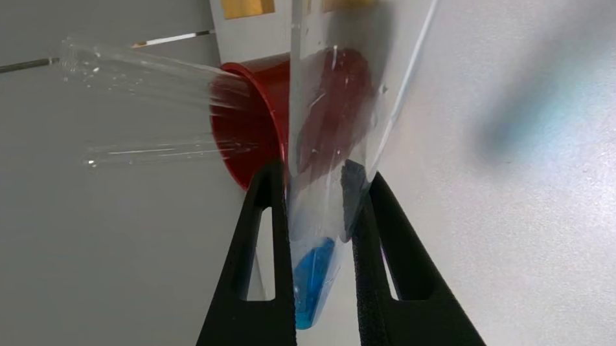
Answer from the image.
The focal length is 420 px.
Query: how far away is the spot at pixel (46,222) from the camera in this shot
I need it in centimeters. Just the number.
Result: 35.8
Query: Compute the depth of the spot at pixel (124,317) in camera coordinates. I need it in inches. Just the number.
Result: 16.8
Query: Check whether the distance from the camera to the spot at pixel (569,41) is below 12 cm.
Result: No
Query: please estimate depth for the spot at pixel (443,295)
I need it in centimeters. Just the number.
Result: 8.2
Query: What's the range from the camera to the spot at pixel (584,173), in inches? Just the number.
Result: 7.7
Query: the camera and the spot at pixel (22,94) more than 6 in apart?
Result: Yes
